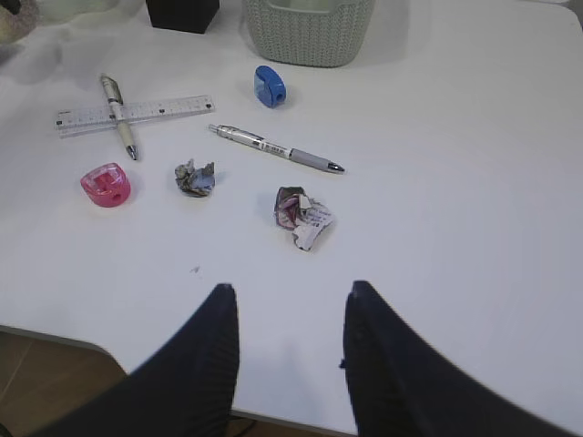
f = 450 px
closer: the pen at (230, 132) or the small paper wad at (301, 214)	small paper wad
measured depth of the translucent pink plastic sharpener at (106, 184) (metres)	0.41
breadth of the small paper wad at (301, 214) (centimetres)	5
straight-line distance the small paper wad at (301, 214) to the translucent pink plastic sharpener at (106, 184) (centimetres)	18
